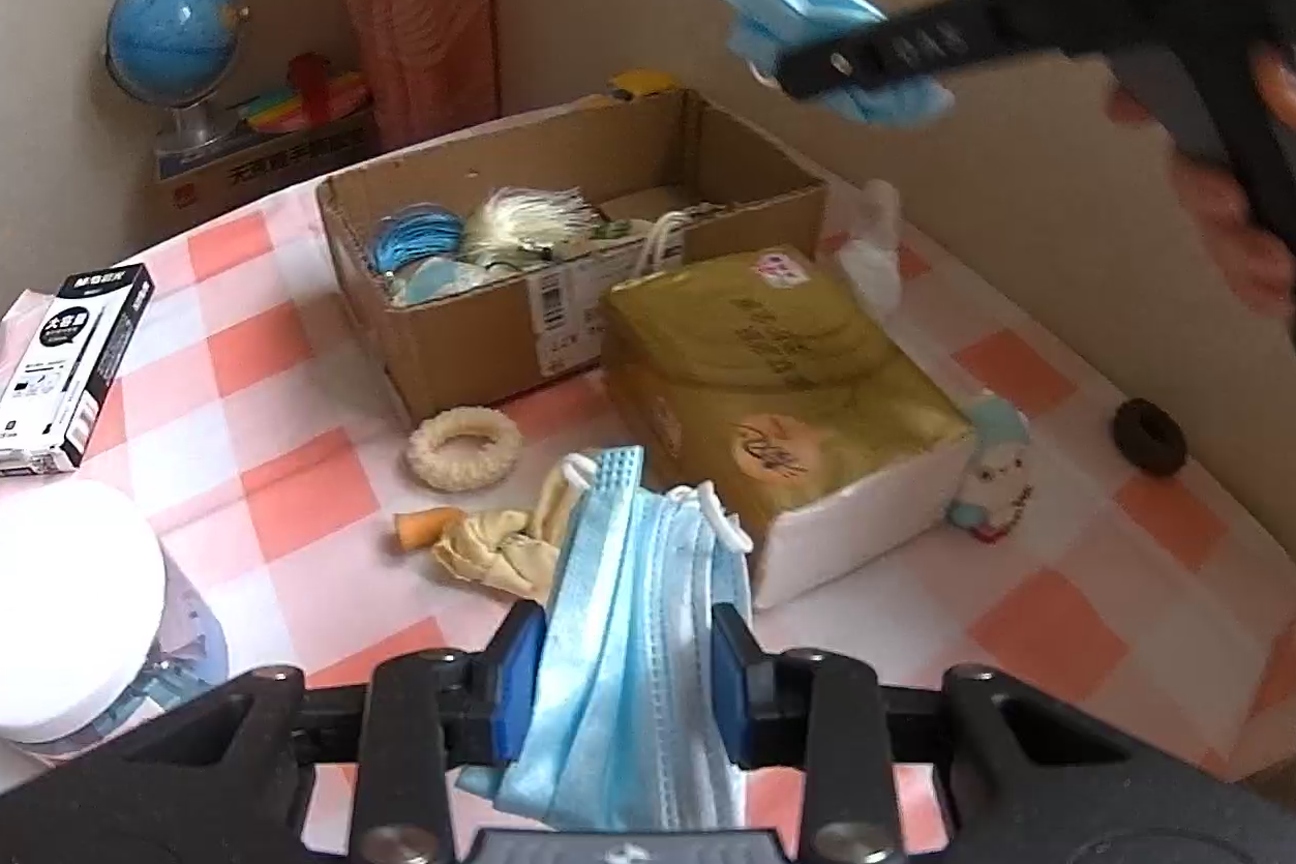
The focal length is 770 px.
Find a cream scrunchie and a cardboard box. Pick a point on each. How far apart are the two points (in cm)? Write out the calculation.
Cream scrunchie: at (488, 467), depth ≈ 31.6 cm
Cardboard box: at (649, 154), depth ≈ 45.8 cm
Gap in the image plane ≈ 20.1 cm
Depth gap = 45.8 - 31.6 = 14.2 cm
Total distance = √(gap in the image plane² + depth gap²) = √(20.1² + 14.2²) = 24.6 cm
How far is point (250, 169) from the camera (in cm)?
95.6
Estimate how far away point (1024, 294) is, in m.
0.413
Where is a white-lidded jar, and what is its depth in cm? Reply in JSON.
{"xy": [74, 630], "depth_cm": 19.5}
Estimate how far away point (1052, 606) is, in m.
0.278
